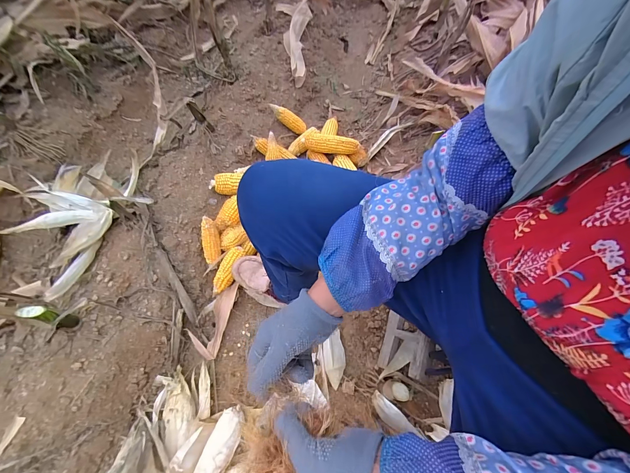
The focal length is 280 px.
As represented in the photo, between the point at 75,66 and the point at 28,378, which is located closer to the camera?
the point at 28,378

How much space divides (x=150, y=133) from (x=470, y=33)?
122.5 centimetres

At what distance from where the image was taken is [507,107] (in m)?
0.20

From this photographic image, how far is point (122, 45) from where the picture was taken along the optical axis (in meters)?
1.07

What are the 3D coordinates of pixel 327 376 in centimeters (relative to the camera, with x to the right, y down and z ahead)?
(2.8, 30.8, 62.0)

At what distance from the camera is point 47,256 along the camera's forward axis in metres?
0.84

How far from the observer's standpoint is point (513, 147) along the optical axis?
0.672 ft

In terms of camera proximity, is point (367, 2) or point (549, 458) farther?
point (367, 2)

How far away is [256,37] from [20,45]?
811mm

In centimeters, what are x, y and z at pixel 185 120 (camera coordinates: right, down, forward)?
(-50.7, -45.4, 110.0)

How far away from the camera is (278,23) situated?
1183 millimetres

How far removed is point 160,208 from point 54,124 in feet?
1.89

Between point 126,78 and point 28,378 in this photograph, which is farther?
point 126,78

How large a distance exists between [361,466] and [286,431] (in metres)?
0.08

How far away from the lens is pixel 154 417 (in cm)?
59.4

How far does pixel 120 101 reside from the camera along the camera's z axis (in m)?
1.06

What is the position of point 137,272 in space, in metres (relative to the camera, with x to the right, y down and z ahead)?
(-0.444, 0.091, 0.703)

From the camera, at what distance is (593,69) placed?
13.1cm

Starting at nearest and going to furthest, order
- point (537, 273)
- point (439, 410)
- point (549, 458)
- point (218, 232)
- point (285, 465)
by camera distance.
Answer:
1. point (537, 273)
2. point (549, 458)
3. point (285, 465)
4. point (439, 410)
5. point (218, 232)

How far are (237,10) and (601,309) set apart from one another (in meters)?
1.81

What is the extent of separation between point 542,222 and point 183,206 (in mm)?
793

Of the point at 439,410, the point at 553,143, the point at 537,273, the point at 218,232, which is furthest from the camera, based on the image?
the point at 218,232

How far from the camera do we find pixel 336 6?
1.28m
